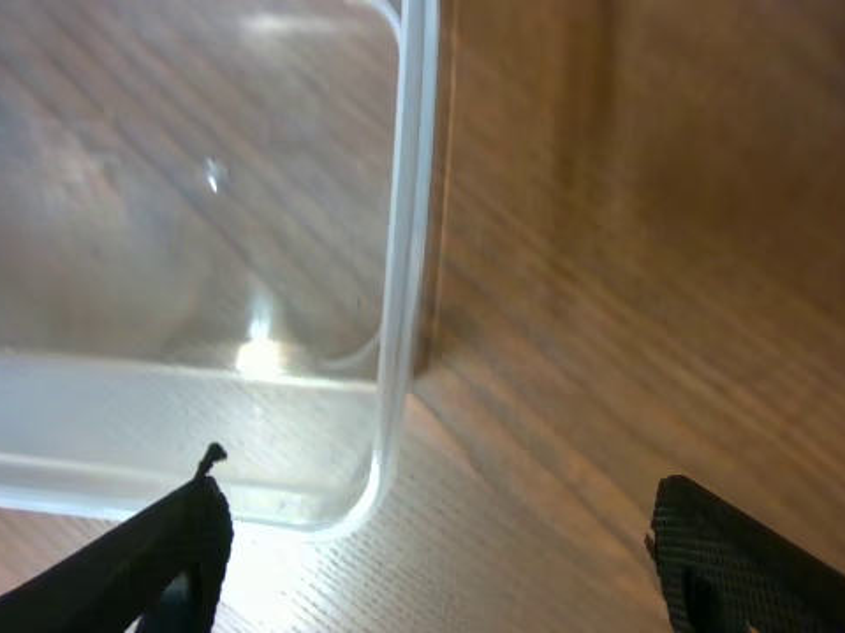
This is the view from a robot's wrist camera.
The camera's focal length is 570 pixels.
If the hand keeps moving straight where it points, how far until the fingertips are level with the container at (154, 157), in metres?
About 0.165 m.
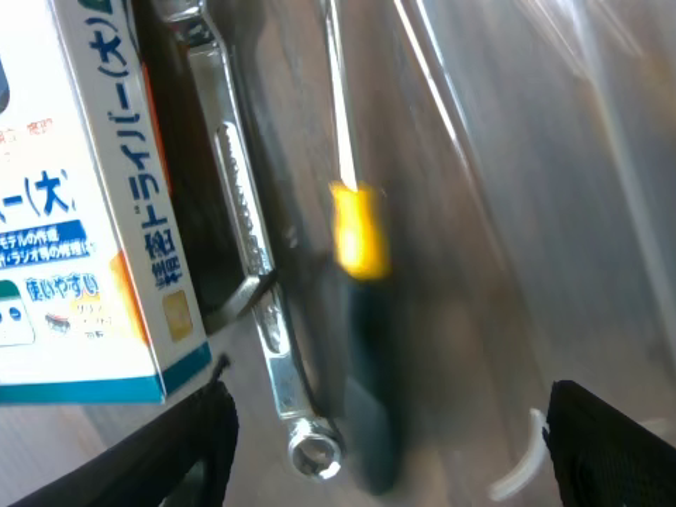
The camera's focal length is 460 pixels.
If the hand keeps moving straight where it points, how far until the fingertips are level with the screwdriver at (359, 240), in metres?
About 0.061 m.
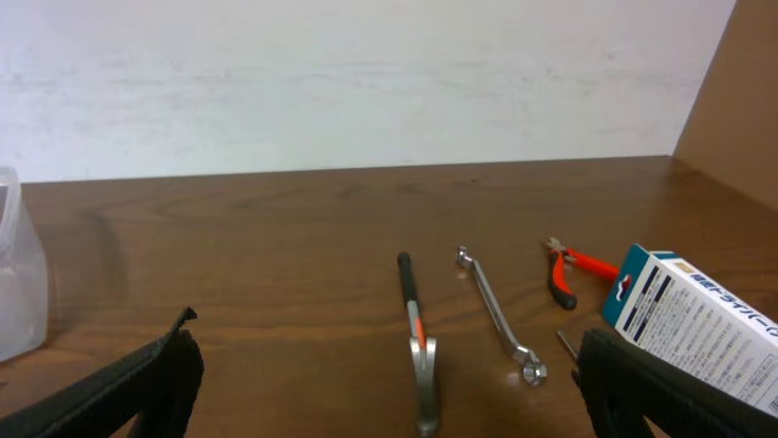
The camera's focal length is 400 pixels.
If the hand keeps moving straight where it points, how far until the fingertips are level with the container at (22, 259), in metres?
About 0.208 m.
